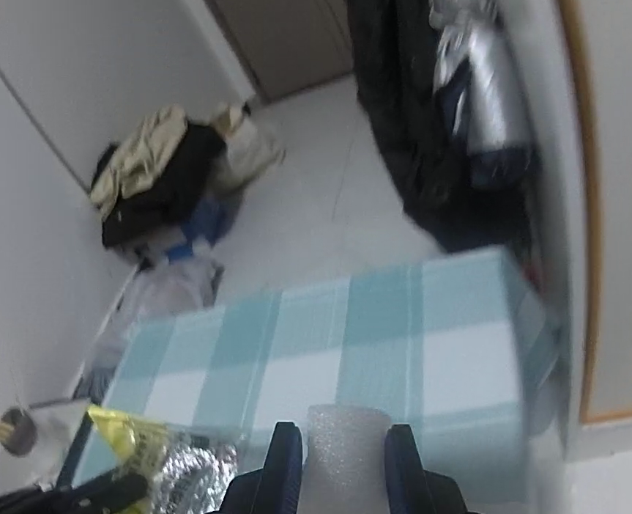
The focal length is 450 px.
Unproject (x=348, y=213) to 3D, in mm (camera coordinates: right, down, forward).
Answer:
(93, -126, 1314)

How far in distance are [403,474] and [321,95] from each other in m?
2.331

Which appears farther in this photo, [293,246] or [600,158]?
[293,246]

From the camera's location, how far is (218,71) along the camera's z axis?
7.669 feet

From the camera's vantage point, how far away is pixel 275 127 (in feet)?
7.101

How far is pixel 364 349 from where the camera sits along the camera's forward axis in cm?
35.9

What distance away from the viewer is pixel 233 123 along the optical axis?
168.5cm

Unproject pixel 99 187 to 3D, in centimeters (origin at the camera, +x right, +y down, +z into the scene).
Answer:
(-69.7, -24.2, 133.6)

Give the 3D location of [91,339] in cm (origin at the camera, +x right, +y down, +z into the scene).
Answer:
(-70.4, 23.4, 127.3)

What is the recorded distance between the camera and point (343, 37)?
2.231 m

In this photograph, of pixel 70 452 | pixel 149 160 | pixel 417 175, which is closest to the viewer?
pixel 417 175

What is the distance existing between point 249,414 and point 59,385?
1.052m

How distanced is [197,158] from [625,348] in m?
1.276

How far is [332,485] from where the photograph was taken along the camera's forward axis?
0.396 feet

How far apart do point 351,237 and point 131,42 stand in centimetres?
138.3

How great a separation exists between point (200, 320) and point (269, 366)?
134 mm

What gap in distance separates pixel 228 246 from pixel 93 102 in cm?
77.6

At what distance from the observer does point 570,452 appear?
547 millimetres

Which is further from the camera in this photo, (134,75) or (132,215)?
(134,75)

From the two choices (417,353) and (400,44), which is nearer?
(417,353)

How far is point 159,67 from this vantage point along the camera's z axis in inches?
73.71

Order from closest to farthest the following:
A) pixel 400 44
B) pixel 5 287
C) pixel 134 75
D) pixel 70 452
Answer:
pixel 400 44, pixel 70 452, pixel 5 287, pixel 134 75

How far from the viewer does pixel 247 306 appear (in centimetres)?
46.8
